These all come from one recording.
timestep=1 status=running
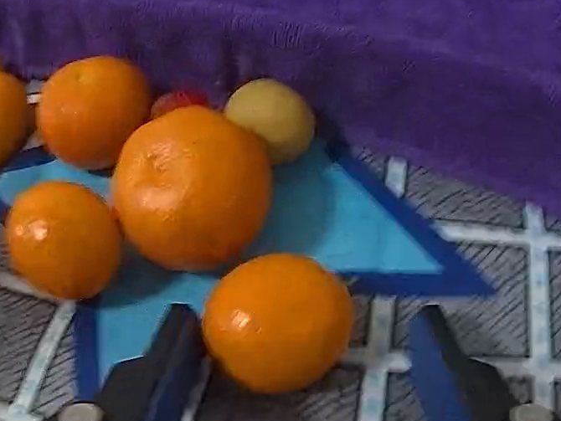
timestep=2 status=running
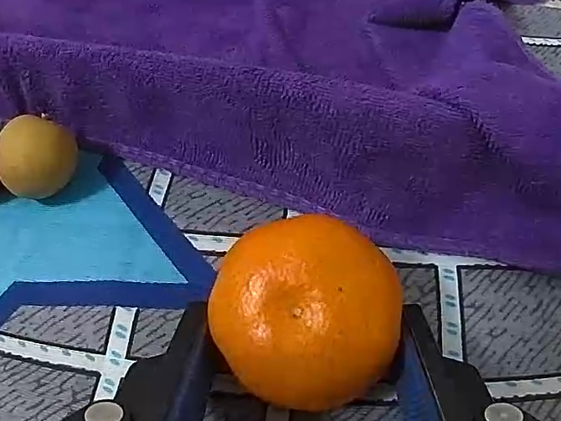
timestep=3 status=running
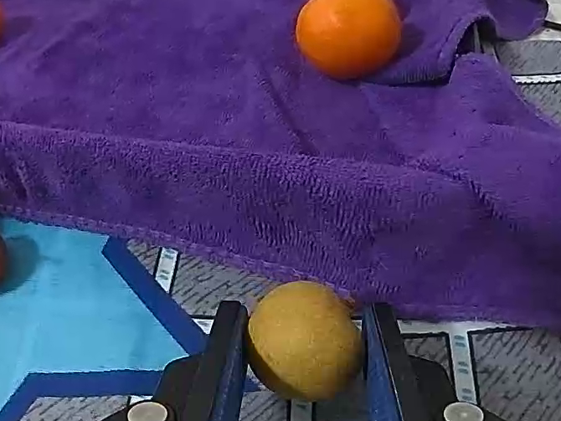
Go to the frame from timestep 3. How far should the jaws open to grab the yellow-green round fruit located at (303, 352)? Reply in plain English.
The width of the yellow-green round fruit located at (303, 352) is 1.0 in.

